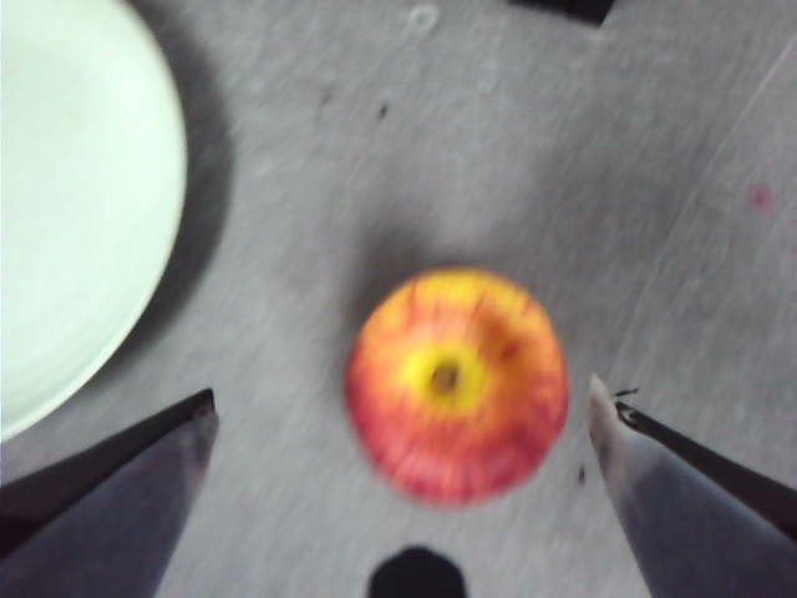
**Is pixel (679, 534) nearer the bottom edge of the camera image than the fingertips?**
Yes.

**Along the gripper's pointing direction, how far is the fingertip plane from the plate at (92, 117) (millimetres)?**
Around 130 millimetres to go.

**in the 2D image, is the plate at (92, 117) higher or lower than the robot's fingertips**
The plate at (92, 117) is higher in the 2D image.

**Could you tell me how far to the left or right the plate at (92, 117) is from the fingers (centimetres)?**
For the plate at (92, 117): 13.1 centimetres to the left.

